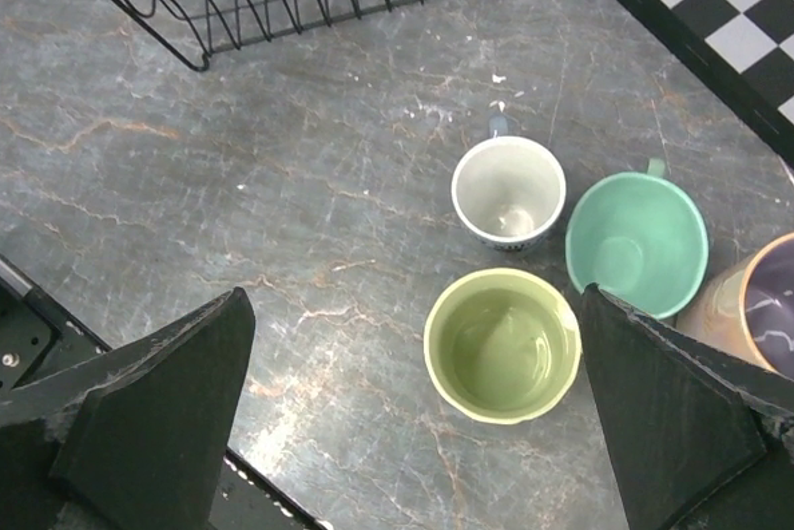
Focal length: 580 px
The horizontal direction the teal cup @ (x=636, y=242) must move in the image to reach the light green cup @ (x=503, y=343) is left.
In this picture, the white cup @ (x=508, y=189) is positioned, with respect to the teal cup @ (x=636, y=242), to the left.
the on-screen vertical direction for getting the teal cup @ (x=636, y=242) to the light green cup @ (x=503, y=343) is down
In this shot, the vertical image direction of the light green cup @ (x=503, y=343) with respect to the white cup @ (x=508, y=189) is down.
